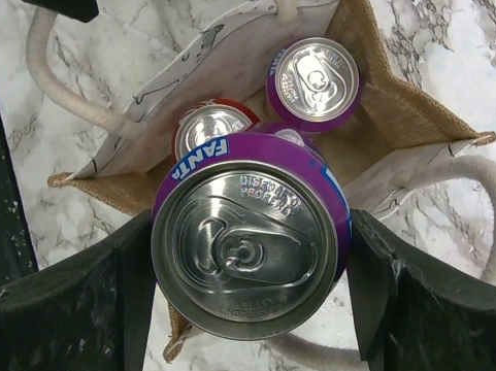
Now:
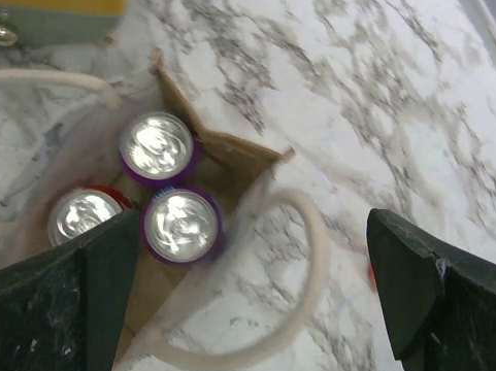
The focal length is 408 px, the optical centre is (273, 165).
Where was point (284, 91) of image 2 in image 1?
[458, 54]
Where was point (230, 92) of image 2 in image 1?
[395, 38]
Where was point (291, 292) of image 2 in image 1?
hidden
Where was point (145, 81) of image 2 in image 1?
out of view
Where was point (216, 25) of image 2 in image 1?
out of view
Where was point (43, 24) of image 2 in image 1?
out of view
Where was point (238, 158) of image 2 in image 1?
[401, 122]
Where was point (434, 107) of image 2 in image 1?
out of view
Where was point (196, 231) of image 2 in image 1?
hidden
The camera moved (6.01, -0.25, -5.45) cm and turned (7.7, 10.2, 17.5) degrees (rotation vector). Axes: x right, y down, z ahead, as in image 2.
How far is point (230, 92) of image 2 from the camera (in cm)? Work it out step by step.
Match in image 1: (395, 38)
Lens distortion: small
Without the rotation = (395, 38) rotated by (-7.7, -10.2, -17.5) degrees = (285, 80)
Parallax in x = 285 - 230 = 55 px
Pixels from centre = 285 - 273 = 12 px
Depth = (focal length * move right - pixels from centre * move ahead) / parallax = (408 * 6.01 - 12 * (-5.45)) / 55 = (2452.08 - (-65.4)) / 55 = 2517.48 / 55 = 45.8 cm
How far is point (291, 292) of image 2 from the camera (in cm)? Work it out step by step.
Match in image 1: hidden, so can't triangulate
Depth by eye ~ 43.5 cm
